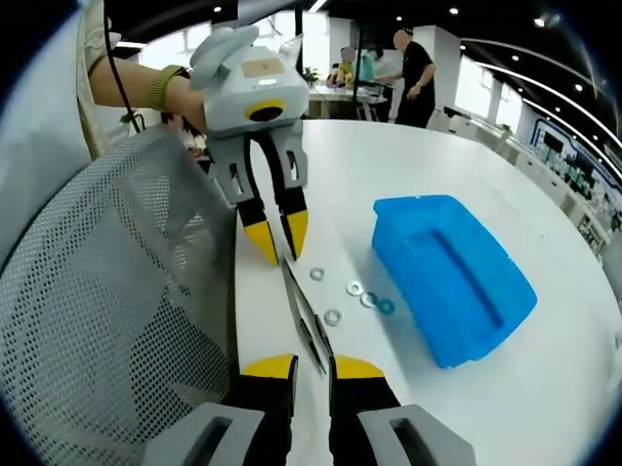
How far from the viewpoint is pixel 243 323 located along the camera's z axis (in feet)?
0.532

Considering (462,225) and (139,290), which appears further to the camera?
(462,225)

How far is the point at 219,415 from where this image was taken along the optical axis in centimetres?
4.2

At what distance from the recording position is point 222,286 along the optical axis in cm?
21.0

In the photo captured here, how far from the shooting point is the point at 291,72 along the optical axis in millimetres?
112

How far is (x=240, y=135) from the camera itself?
161 mm

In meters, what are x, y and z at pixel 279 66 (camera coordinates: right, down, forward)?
(-0.021, -0.110, 0.110)

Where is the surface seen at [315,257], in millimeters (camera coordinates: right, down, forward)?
(4, 25, 218)

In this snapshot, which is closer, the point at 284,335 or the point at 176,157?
the point at 284,335

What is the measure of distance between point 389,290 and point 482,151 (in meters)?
0.957

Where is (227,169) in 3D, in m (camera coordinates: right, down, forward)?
(-0.068, -0.053, 0.164)

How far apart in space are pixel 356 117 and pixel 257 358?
2.360m

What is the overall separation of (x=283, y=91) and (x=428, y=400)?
0.239 m

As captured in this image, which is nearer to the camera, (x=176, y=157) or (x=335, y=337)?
(x=335, y=337)

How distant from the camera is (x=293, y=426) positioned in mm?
102

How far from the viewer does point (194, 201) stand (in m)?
0.218

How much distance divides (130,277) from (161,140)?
0.147 meters

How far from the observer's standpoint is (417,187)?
0.340m

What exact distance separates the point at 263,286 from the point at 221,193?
0.468 feet

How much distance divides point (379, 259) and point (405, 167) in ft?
0.915

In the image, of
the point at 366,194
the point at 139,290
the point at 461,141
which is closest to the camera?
the point at 139,290

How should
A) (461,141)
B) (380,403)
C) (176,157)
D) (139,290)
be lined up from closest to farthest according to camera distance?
(380,403)
(139,290)
(176,157)
(461,141)

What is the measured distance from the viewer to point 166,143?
18.8 centimetres
